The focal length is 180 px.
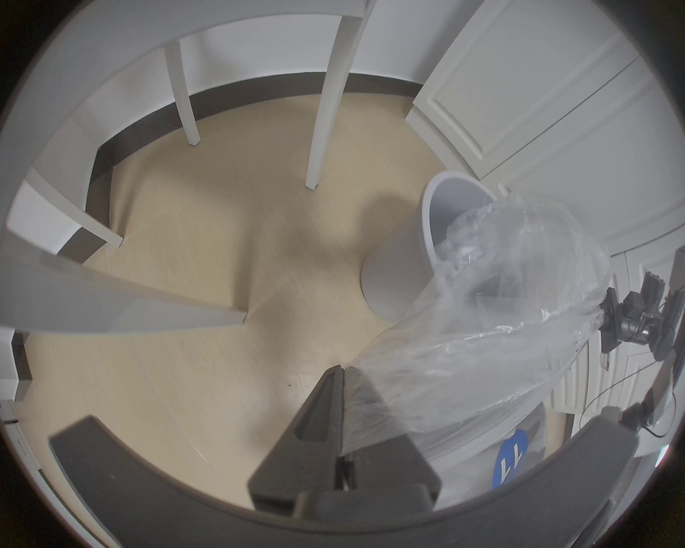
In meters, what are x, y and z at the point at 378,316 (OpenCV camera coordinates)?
(0.080, 0.091, 0.392)

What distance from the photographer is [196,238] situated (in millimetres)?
320

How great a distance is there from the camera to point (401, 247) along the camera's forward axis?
9.00 inches

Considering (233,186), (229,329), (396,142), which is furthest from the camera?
(396,142)

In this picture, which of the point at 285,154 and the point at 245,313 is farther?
the point at 285,154

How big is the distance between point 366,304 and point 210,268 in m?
0.331

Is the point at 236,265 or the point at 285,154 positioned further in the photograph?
the point at 285,154

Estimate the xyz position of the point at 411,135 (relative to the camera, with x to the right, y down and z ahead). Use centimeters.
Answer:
(27.5, -55.4, 59.4)

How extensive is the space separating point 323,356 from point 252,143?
0.558 m

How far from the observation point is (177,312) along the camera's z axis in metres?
0.109

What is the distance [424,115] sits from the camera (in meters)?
0.533

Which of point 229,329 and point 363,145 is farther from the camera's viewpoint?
point 363,145

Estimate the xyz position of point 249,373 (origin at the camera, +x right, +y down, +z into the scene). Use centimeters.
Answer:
(-17.4, 18.4, 29.9)

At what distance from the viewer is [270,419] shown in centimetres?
28.8

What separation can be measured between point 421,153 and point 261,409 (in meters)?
0.890

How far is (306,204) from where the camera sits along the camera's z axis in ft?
1.323

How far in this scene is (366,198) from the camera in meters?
0.453

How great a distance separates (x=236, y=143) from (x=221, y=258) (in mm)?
329

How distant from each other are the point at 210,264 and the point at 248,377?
0.231 m

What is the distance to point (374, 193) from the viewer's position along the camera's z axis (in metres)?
0.464

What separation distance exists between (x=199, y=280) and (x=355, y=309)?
32.2 cm

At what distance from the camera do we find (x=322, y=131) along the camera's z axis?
263 mm

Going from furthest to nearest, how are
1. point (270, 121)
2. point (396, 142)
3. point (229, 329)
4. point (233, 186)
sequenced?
point (396, 142)
point (270, 121)
point (233, 186)
point (229, 329)
